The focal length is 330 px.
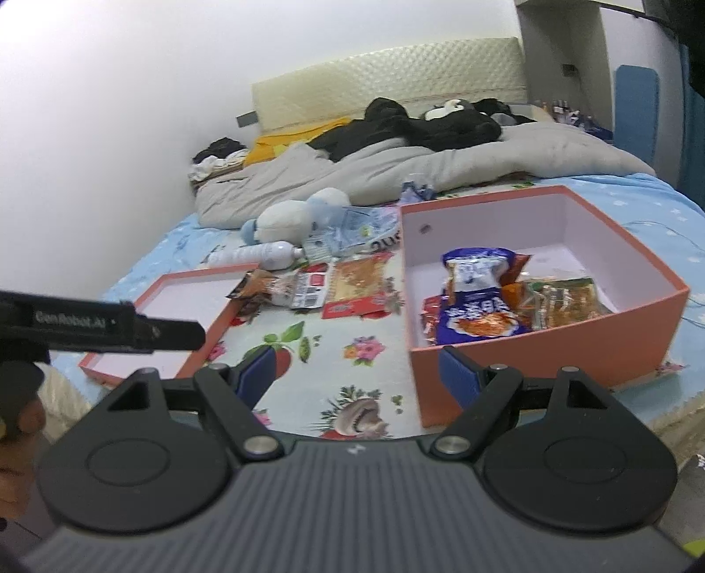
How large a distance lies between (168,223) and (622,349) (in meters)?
2.053

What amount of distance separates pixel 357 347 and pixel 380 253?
0.824 ft

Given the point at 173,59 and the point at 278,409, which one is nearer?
the point at 278,409

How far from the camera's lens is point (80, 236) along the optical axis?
1.093m

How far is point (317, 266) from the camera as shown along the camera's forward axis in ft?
2.137

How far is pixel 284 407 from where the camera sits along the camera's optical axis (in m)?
0.370

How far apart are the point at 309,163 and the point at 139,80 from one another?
1369mm

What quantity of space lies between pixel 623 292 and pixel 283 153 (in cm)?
127.8

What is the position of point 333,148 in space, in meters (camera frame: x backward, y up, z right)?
(-1.243, 0.502, -0.096)

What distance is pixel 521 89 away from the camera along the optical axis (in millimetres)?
1641

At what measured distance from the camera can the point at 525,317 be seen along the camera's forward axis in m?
0.359

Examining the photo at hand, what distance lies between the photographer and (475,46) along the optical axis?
1.564m

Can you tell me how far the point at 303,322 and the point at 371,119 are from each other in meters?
0.978

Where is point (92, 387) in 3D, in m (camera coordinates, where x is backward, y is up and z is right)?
(-0.454, -0.223, -0.519)

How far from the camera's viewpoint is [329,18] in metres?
1.633

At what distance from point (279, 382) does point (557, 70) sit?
2329 mm

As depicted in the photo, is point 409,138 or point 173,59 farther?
point 173,59

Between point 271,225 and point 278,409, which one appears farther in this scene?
point 271,225

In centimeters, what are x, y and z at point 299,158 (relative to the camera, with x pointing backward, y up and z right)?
(-117.8, 43.6, -22.1)

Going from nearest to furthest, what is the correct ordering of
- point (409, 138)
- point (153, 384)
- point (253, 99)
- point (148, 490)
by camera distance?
point (148, 490) < point (153, 384) < point (409, 138) < point (253, 99)

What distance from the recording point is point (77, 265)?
1073mm

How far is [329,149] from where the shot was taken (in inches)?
49.52

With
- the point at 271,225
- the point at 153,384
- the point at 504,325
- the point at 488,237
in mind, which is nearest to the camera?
the point at 153,384
